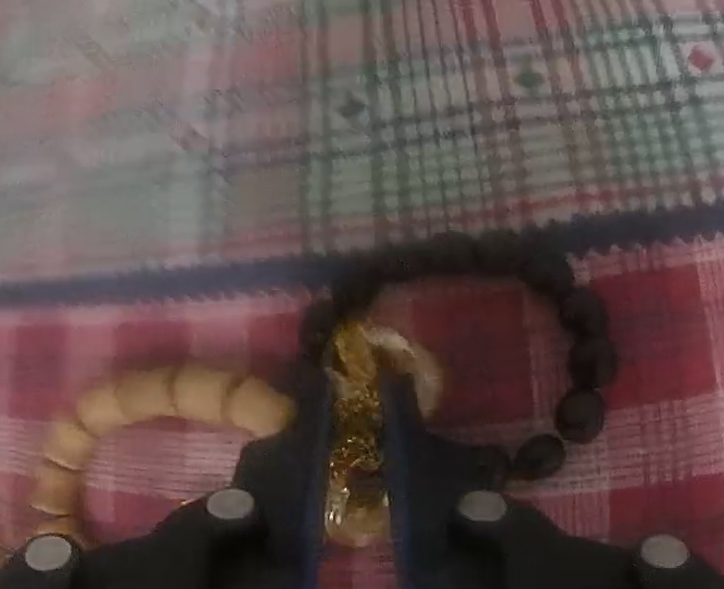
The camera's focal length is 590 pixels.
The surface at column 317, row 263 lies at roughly 0.158 m from the camera.
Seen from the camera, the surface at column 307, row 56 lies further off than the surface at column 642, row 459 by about 0.050 m.
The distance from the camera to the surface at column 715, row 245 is 0.131 m.
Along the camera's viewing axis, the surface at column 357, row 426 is 0.133 m out.
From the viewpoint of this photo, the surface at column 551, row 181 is 0.146 m away.
